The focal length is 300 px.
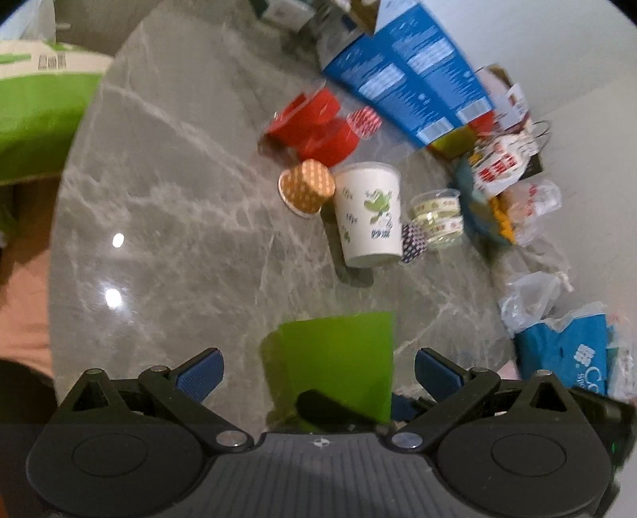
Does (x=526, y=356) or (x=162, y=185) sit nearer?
(x=162, y=185)

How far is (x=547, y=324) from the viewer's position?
0.59 meters

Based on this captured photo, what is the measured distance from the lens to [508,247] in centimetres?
60.4

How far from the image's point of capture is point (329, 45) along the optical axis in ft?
1.25

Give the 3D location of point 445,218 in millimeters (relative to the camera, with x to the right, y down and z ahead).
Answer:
(169, -85, 363)

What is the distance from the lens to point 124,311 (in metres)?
0.14

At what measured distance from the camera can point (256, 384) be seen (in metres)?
0.18

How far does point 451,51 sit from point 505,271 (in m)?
0.48

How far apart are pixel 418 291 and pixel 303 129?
0.23 meters

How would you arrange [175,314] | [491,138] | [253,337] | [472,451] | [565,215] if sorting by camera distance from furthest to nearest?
[565,215], [491,138], [253,337], [175,314], [472,451]

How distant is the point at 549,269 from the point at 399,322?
618 millimetres

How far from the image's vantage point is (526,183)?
1.768 feet

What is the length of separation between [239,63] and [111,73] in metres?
0.16

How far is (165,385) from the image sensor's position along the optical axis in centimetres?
7.9

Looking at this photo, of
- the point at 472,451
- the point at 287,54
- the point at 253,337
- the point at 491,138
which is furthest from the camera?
the point at 491,138

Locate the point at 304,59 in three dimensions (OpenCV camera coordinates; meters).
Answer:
(-0.022, -0.357, 0.375)

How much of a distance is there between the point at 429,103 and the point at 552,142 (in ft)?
2.44

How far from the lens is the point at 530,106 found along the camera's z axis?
2.381 feet

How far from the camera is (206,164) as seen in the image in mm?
201

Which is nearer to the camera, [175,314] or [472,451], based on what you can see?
[472,451]

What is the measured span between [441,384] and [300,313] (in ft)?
0.42

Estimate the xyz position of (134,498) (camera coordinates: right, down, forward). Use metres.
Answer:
(-0.033, 0.039, 0.035)
